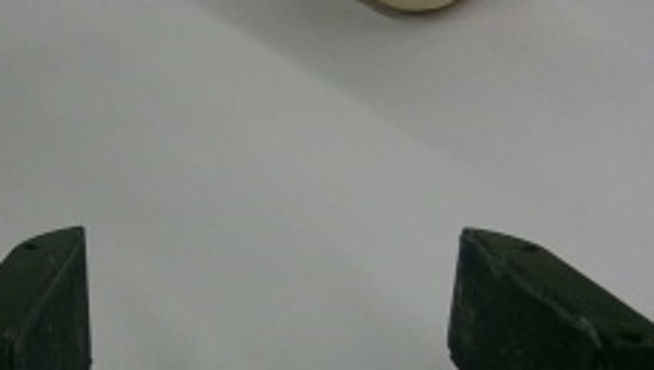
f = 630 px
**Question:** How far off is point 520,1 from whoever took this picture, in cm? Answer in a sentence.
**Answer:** Point 520,1 appears at a camera distance of 28.6cm.

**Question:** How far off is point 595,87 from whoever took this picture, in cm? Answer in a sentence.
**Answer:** Point 595,87 appears at a camera distance of 24.8cm.

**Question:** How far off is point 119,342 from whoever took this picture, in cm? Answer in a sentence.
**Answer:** Point 119,342 appears at a camera distance of 15.3cm.

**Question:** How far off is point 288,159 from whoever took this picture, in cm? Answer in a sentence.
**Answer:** Point 288,159 appears at a camera distance of 20.6cm.

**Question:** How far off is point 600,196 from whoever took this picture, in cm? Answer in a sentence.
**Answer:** Point 600,196 appears at a camera distance of 20.9cm.

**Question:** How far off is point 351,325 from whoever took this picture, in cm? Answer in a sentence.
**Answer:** Point 351,325 appears at a camera distance of 16.6cm.

